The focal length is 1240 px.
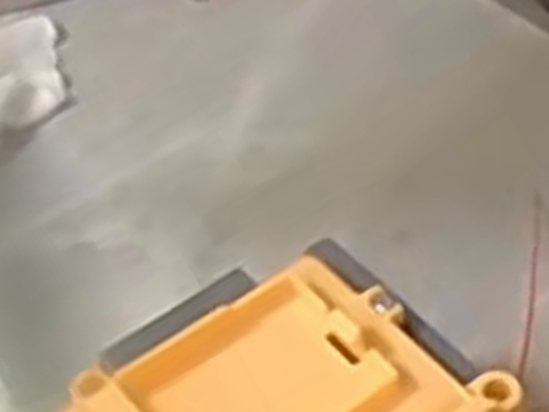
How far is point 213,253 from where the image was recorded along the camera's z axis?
32.7 centimetres

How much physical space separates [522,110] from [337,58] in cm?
5.9

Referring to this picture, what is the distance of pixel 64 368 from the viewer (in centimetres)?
30.7

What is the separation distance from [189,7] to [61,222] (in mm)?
95

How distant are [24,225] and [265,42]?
0.314 ft

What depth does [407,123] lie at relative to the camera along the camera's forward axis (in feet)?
1.16

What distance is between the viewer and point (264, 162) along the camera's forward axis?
347 mm

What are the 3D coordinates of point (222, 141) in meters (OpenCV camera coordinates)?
(-0.014, -0.018, 0.354)

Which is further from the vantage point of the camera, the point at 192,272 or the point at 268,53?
the point at 268,53

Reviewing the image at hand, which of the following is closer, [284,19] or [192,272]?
[192,272]

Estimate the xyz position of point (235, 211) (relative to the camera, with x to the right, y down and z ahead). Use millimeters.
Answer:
(-10, 2, 336)

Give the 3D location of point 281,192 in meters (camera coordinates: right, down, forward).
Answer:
(0.002, -0.004, 0.339)

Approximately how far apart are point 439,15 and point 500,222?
88mm

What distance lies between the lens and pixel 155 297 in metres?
0.32

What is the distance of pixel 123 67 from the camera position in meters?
0.38

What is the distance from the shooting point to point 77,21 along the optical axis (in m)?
0.39

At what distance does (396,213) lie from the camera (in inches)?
12.91

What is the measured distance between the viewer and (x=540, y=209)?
324 mm

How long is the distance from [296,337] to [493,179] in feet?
0.40

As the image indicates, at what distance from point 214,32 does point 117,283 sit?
10.0 centimetres
